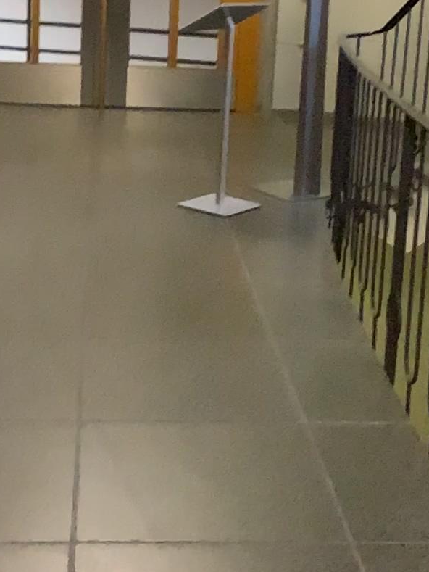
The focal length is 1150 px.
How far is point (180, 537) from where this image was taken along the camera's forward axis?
9.44 ft

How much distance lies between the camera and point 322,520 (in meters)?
2.99

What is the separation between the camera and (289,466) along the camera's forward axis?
3.27m

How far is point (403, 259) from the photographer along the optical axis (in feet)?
12.8

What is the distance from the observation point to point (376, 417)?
3623 mm

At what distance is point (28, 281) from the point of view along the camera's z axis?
455 cm

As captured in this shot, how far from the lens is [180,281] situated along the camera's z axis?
4668mm

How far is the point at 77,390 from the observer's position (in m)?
3.66
